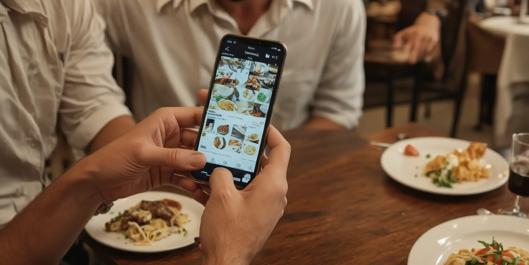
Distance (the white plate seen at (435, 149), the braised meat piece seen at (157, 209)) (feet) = 2.3
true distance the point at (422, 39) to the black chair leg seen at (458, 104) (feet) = 5.3
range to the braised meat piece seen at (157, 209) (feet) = 4.2
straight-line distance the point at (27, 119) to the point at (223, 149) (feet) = 1.6
